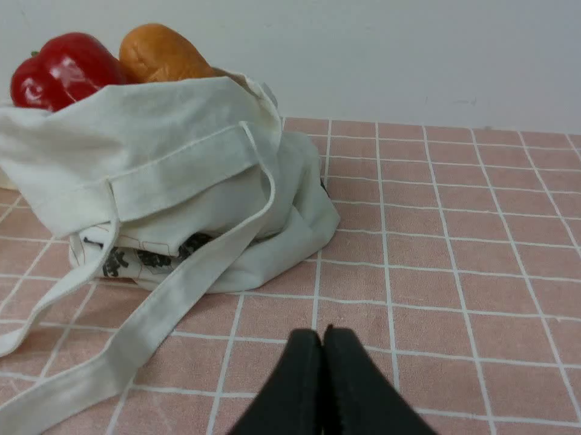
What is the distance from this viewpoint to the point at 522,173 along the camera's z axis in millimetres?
476

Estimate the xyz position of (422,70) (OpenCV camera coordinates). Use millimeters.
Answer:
(122, -136, 509)

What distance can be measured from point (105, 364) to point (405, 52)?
372 millimetres

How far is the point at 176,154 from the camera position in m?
0.288

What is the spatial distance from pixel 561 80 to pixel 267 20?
27.4cm

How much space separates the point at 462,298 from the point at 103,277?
22.7 centimetres

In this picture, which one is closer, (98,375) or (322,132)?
(98,375)

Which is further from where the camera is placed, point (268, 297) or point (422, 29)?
point (422, 29)

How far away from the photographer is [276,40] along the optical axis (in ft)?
1.643

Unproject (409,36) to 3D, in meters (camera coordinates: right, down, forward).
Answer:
(0.106, -0.161, 0.490)

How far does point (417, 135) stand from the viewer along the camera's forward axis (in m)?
0.522

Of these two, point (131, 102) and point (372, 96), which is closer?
point (131, 102)

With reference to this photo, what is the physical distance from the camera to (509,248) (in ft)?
1.283

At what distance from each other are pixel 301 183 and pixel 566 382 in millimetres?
194

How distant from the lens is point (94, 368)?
276mm

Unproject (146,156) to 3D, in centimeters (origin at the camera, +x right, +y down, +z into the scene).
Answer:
(-7.4, -3.2, 28.4)

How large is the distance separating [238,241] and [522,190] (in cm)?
26.3

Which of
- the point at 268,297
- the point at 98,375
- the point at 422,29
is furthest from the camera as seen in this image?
the point at 422,29

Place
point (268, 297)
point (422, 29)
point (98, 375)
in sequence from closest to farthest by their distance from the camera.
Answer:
point (98, 375) < point (268, 297) < point (422, 29)

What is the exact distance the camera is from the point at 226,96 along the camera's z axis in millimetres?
303

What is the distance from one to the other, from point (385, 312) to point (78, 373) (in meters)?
0.175

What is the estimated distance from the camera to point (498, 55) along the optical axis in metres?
0.494

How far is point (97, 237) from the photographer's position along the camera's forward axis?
0.982ft
